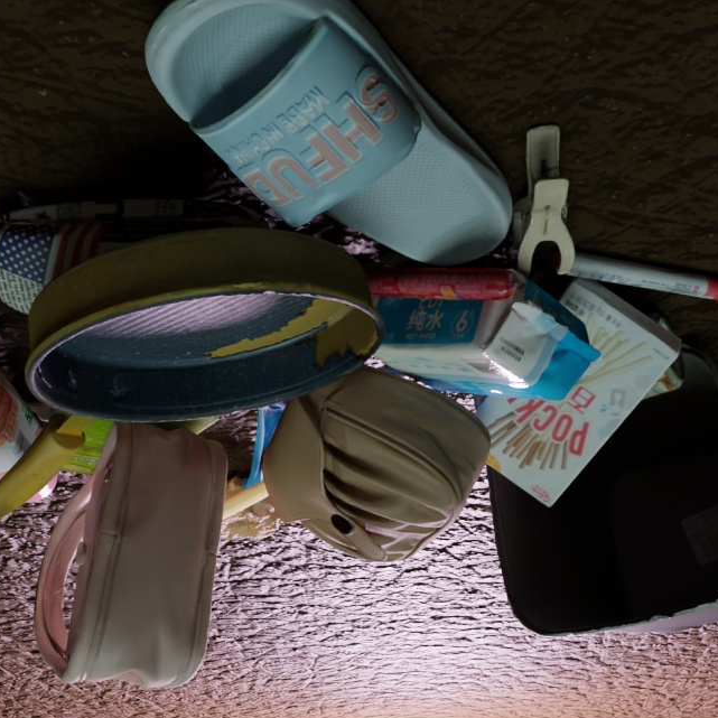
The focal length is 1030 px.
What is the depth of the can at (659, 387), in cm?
75.2
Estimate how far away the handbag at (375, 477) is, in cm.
74.5
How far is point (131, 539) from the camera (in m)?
0.764
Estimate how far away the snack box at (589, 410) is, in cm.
71.2
